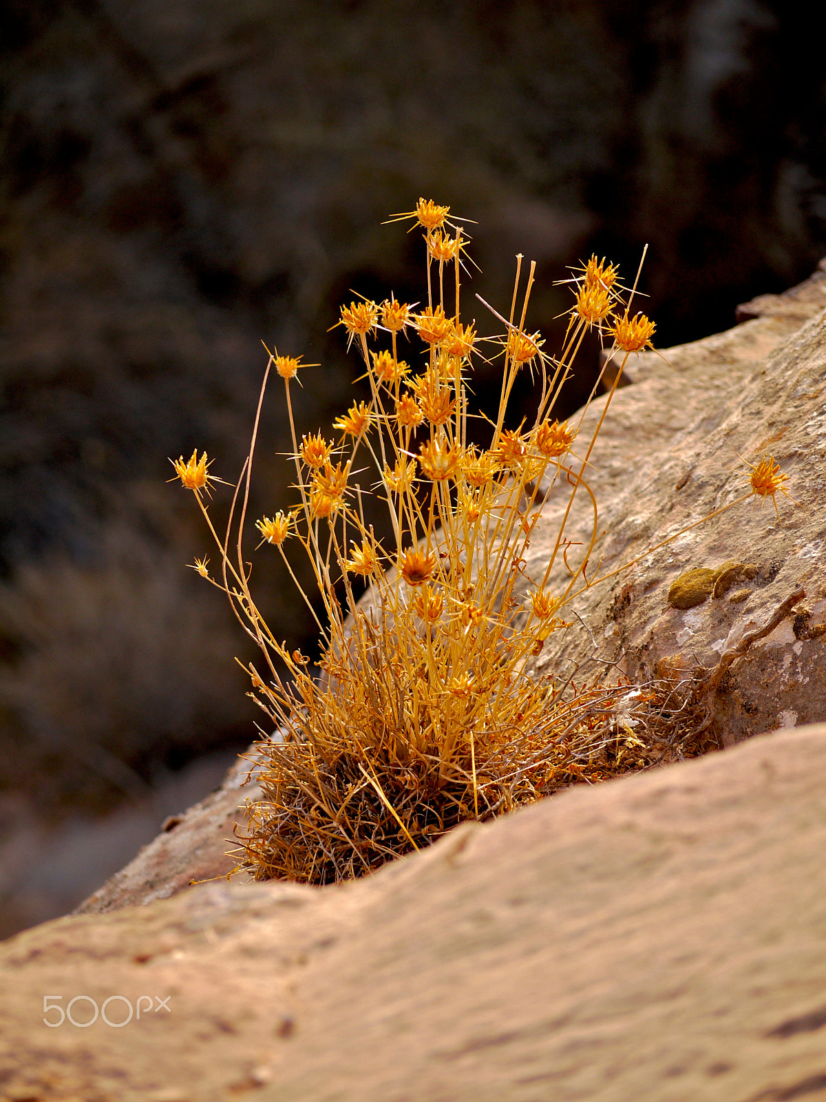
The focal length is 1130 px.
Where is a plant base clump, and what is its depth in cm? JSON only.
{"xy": [434, 591], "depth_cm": 52.3}
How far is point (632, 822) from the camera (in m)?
0.329
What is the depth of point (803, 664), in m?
0.516
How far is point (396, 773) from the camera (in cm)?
52.1
